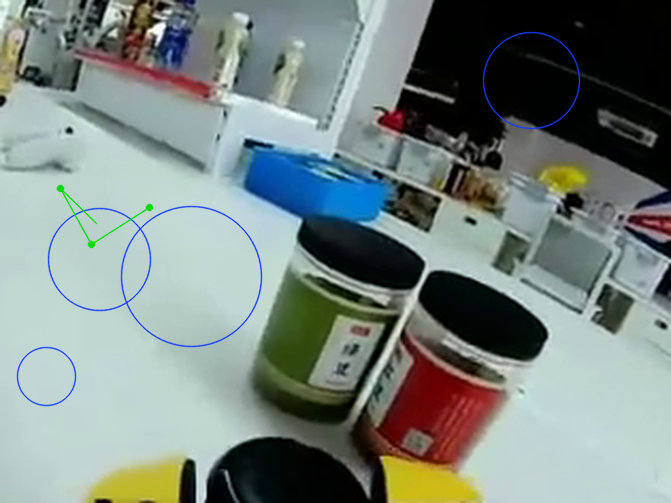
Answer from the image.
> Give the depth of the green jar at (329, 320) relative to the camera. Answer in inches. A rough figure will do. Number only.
10
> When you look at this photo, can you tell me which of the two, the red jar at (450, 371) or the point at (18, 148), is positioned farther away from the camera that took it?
point at (18, 148)
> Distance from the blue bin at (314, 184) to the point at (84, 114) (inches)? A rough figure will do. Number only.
29
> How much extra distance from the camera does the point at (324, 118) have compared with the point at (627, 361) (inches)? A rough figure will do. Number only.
15
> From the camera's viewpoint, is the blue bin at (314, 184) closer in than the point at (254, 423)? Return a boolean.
false
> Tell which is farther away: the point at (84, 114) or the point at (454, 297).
point at (84, 114)
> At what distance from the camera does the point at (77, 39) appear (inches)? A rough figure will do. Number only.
157
